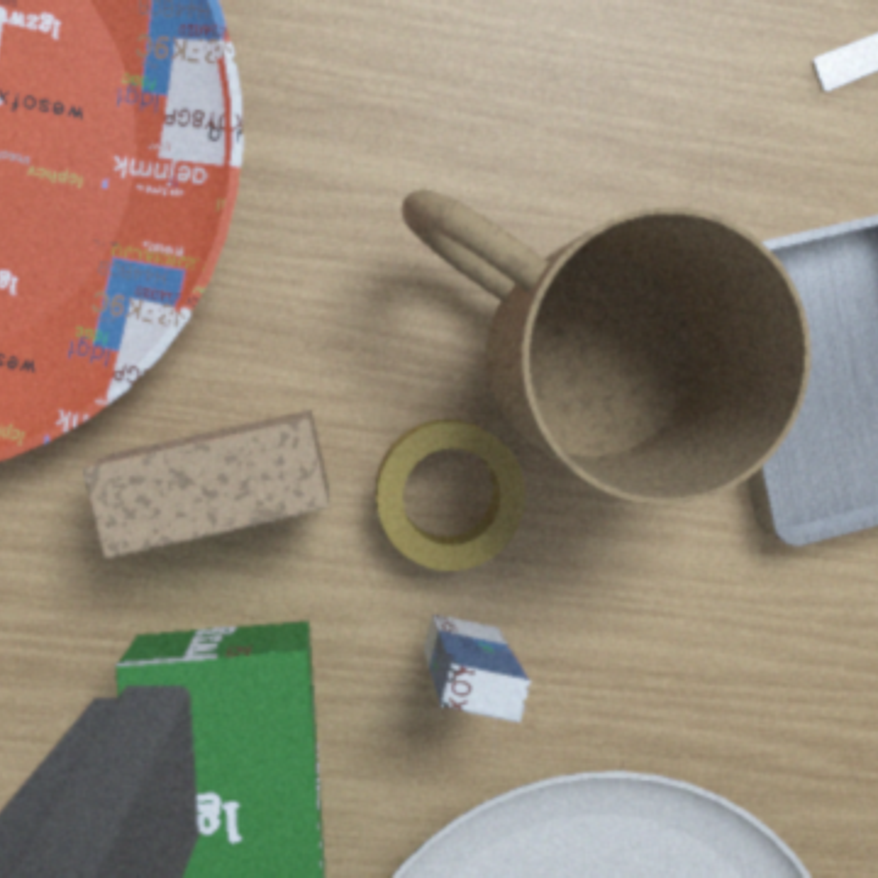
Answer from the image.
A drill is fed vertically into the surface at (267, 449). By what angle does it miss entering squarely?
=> ~0 deg
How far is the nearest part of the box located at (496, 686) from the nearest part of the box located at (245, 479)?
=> ~6 cm
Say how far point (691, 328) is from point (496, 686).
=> ~14 cm
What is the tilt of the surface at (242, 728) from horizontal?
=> ~0 deg
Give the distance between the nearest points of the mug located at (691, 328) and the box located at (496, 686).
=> ~6 cm
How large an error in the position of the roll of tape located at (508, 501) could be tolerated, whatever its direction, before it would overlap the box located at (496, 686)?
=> ~2 cm
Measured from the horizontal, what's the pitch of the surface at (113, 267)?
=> ~27 deg
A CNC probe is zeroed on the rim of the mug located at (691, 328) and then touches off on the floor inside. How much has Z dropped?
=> ~9 cm
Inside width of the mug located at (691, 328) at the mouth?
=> ~7 cm
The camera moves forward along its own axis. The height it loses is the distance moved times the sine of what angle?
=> ~83 deg
